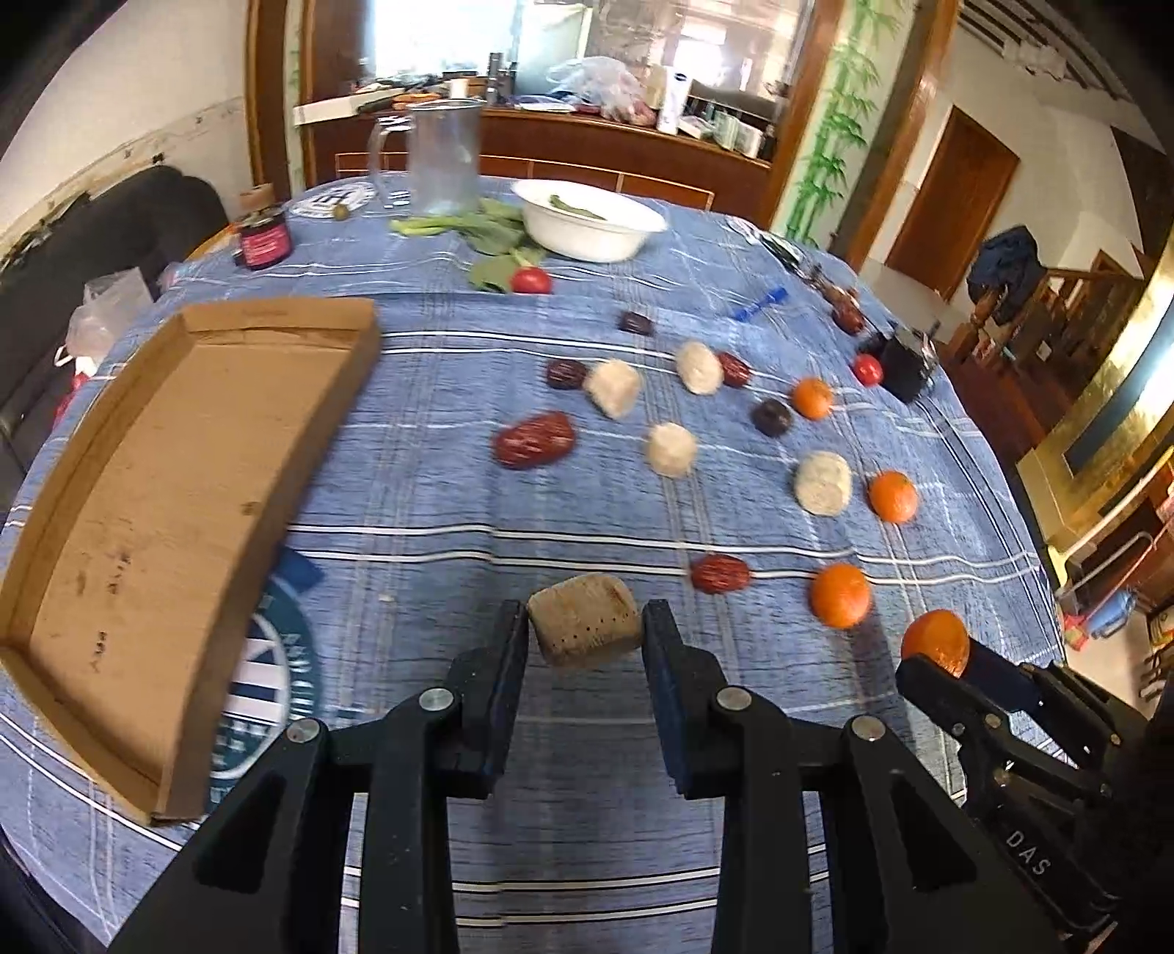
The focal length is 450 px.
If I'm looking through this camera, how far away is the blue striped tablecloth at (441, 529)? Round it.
Approximately 8 inches.
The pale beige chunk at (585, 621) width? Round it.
Somewhere near 1 inch.
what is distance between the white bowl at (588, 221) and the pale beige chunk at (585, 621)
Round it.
Best guess: 14 inches.
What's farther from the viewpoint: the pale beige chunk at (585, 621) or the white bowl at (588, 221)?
The white bowl is further.
